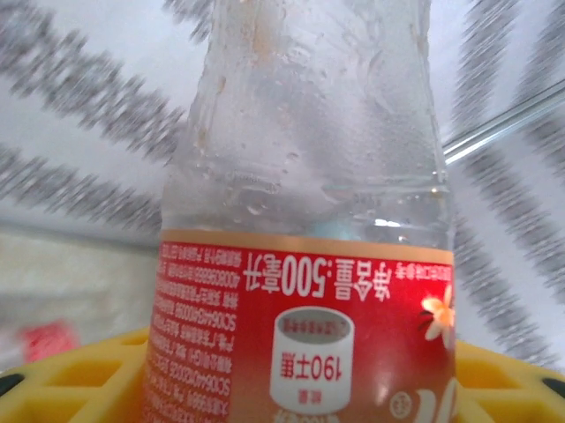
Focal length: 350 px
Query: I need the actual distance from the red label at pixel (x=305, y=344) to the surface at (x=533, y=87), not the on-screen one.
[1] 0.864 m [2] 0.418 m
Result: 1
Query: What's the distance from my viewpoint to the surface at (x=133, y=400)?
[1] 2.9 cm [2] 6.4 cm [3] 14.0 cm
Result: 2
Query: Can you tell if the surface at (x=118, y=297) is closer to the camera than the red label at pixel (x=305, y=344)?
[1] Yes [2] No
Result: 2
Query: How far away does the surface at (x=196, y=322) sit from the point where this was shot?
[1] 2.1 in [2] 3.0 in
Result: 1
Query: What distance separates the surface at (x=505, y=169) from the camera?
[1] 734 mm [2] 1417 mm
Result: 1
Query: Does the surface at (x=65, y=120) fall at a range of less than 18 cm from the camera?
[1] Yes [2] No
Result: 2
